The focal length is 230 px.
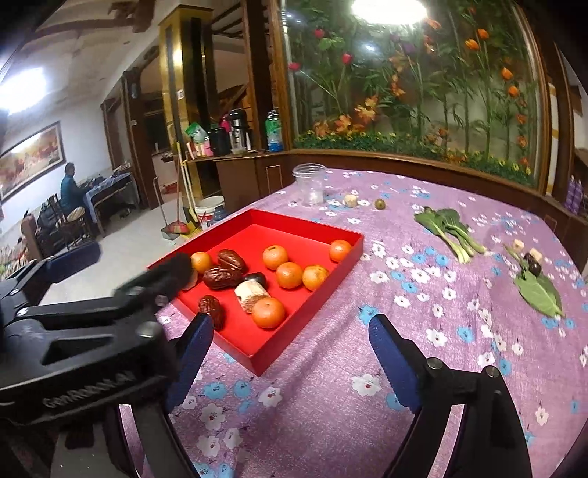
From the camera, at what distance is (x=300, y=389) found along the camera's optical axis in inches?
6.71

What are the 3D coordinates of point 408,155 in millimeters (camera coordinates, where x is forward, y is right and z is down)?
(1143, 716, -597)

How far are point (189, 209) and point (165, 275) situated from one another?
7.704 feet

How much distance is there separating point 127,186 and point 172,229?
1.760 metres

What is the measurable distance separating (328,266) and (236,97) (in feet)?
6.856

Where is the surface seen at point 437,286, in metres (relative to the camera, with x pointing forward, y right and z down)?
(0.249, 0.193, 0.044)

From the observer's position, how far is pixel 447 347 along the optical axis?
0.582 ft

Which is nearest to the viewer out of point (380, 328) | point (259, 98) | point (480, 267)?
point (380, 328)

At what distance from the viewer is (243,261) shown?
314mm

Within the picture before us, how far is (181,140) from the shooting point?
182.3 cm

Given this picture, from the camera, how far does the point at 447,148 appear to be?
100.2 cm

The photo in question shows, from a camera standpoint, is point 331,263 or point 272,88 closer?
point 331,263

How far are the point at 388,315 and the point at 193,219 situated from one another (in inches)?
89.59

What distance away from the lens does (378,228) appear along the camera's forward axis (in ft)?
1.294

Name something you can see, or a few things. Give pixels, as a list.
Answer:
- red tray (342, 258)
- clear plastic cup (309, 183)

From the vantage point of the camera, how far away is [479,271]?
0.260m

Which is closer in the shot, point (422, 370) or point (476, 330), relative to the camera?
point (422, 370)

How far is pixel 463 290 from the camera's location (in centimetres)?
23.1
